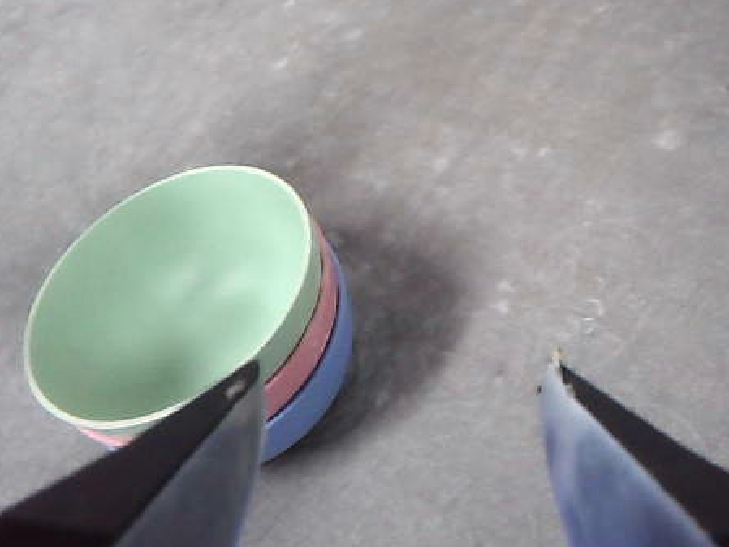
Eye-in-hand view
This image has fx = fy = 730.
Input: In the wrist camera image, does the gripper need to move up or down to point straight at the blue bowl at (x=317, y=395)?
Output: Down.
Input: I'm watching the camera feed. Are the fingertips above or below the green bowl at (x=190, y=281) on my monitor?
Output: Below.
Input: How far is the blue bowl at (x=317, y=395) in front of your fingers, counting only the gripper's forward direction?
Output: 18.8 centimetres.
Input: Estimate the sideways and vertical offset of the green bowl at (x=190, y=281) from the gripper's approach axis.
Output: 12.2 centimetres left / 10.4 centimetres down.
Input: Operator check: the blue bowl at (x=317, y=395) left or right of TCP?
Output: Left.
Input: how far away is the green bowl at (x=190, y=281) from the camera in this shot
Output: 42.2 centimetres.
